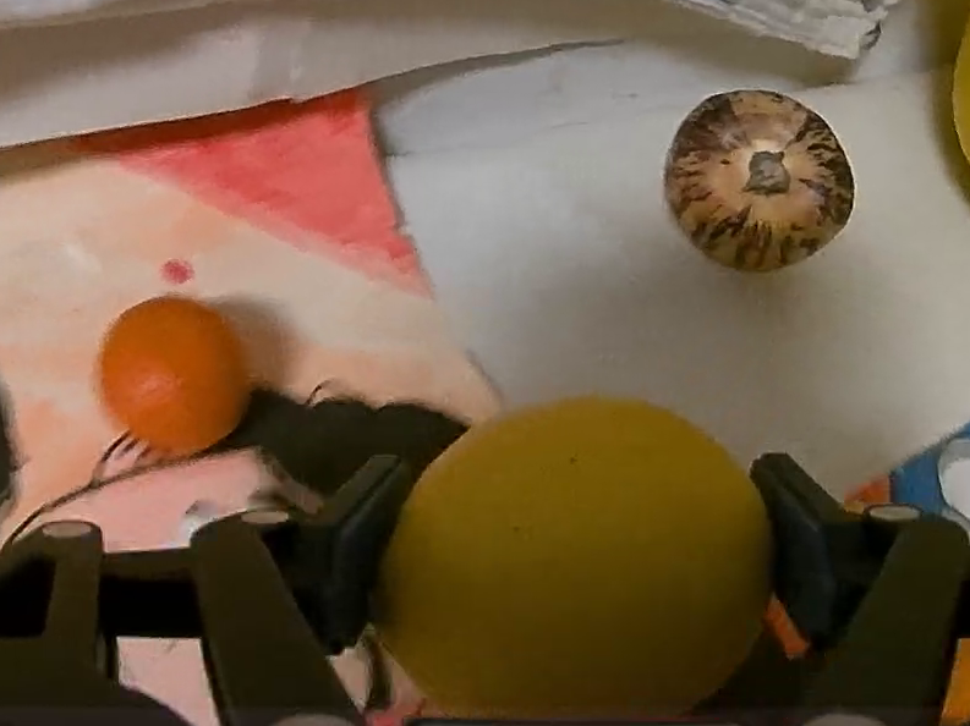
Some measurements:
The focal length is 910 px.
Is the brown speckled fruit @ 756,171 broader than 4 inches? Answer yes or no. no
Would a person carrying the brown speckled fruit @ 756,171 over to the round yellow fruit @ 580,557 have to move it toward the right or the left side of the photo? left
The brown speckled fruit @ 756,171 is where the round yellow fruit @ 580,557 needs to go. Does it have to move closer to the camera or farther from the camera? farther
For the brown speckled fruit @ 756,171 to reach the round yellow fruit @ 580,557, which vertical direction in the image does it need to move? down
